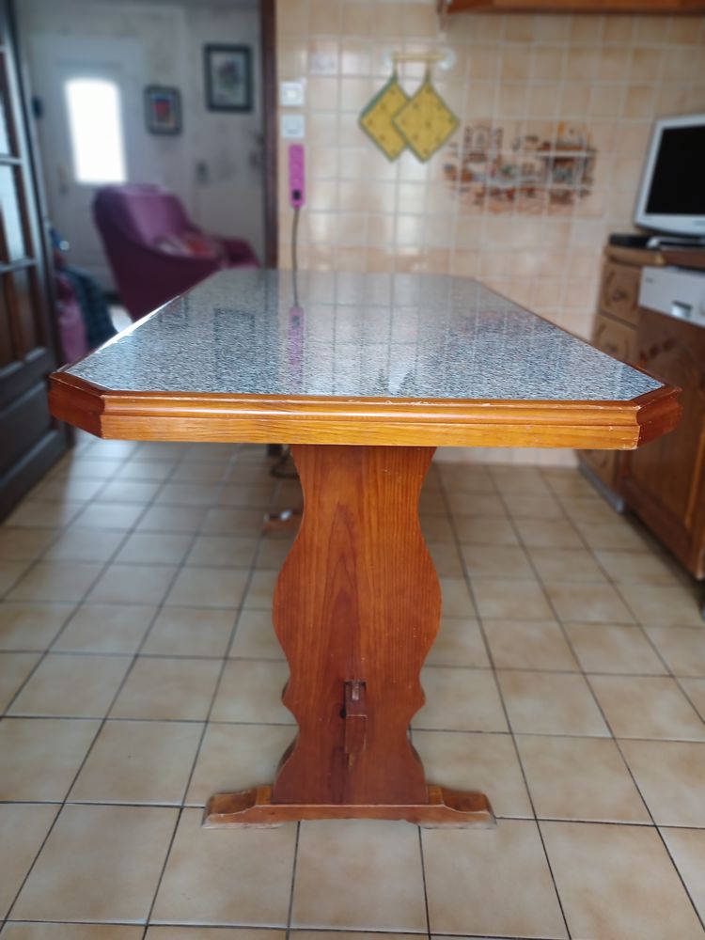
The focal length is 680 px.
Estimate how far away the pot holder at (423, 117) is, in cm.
225.8
